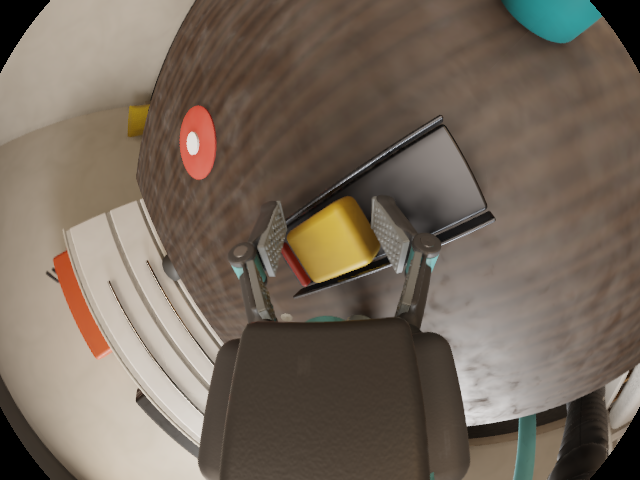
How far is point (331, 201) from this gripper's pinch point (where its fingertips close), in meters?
0.03

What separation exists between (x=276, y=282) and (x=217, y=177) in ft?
0.49

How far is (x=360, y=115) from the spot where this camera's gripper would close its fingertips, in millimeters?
81

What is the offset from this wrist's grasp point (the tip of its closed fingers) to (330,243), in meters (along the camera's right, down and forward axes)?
(0.000, 0.014, 0.003)

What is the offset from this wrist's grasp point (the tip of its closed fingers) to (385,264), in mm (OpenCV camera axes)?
(37, 28, 5)

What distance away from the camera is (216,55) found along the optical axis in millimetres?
172

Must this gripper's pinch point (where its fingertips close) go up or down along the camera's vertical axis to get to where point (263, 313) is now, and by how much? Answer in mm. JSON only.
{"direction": "down", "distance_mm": 41}

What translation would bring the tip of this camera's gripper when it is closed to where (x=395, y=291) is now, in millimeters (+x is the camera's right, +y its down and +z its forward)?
(58, 57, 42)

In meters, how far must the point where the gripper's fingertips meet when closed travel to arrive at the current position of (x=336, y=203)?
0.01

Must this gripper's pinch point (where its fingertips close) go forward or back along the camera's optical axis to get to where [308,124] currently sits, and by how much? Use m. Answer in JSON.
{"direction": "forward", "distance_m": 0.024}

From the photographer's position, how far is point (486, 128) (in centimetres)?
9.7

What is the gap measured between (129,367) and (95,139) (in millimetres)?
2266

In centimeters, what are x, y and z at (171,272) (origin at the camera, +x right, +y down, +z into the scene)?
(-88.1, 19.3, 107.4)

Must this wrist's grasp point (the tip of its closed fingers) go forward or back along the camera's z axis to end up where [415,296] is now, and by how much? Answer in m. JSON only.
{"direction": "back", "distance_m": 0.060}

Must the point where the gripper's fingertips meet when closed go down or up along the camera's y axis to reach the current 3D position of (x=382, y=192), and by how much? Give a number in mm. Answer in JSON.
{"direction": "up", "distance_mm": 20}

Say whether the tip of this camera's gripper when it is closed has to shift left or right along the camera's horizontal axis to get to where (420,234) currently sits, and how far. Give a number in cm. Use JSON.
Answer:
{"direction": "right", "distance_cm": 4.2}

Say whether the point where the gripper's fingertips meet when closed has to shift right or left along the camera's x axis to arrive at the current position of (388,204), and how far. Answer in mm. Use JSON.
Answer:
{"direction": "right", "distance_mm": 33}

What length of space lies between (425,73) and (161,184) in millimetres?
465

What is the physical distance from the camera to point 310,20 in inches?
4.55

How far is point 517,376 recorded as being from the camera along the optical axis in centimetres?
13.2
